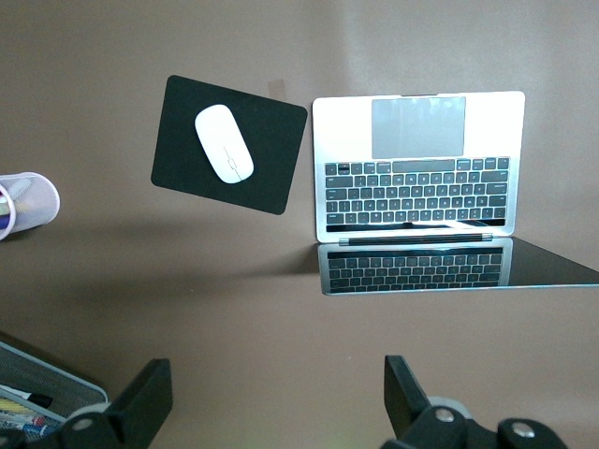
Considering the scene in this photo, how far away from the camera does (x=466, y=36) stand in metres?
0.500

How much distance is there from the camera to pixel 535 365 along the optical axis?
59.9cm

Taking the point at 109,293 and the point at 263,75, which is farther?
the point at 109,293

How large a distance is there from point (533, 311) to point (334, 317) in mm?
322

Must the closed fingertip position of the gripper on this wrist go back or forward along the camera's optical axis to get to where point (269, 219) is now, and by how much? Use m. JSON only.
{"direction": "forward", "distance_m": 0.389}

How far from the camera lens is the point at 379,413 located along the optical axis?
0.619 metres

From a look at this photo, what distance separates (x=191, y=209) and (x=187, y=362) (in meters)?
0.259

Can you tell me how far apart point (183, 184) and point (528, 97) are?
1.695 feet

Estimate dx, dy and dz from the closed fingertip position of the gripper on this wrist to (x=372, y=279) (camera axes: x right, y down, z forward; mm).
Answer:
(87, -7, 229)

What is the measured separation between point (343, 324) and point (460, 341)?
0.194 meters

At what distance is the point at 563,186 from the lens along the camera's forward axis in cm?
54.0

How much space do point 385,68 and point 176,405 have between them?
635mm

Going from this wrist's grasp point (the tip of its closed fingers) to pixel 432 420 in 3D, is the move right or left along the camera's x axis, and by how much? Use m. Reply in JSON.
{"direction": "right", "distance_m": 0.048}

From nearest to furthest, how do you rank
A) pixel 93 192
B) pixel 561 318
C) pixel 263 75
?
pixel 263 75
pixel 93 192
pixel 561 318

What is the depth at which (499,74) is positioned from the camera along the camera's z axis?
20.03 inches

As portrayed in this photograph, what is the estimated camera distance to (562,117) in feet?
1.706

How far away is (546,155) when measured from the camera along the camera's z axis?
20.91 inches

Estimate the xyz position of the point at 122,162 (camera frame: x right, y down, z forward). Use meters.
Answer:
(-0.269, -0.099, 0.538)

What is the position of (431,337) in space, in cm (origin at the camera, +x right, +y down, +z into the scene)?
(21.1, 17.8, 59.0)

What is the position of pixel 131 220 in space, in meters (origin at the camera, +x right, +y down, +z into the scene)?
(-0.263, -0.013, 0.555)

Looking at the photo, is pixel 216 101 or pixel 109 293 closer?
pixel 216 101

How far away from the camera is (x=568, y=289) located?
0.573 m

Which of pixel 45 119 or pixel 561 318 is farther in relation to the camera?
pixel 561 318

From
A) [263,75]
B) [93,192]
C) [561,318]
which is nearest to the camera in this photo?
[263,75]

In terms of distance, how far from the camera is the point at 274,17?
49.7 centimetres

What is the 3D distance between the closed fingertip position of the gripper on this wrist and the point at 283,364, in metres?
0.468

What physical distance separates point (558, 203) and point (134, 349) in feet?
2.331
